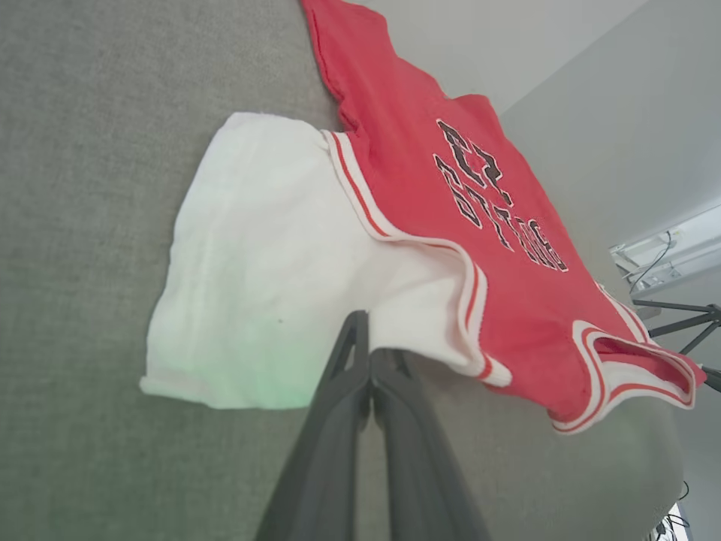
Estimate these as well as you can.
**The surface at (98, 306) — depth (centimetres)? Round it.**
13 cm

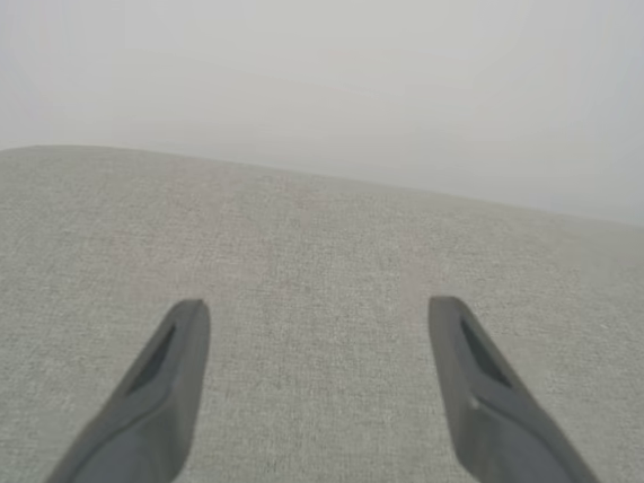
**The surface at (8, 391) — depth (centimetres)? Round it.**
25 cm

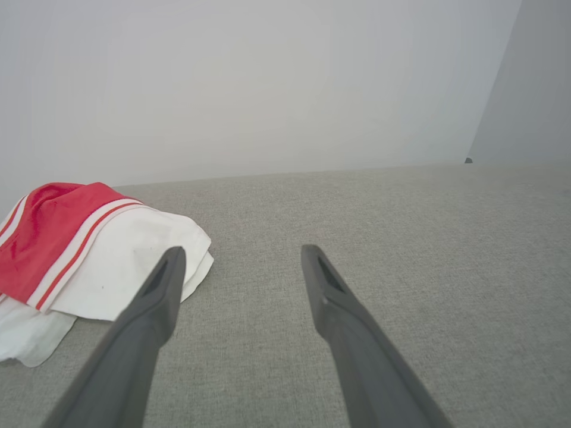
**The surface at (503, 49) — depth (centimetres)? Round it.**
60 cm

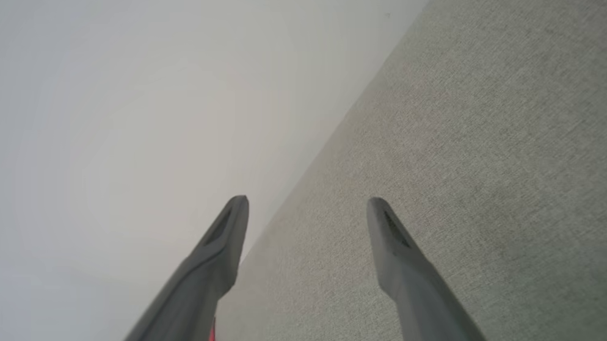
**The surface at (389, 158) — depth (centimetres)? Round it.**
25 cm

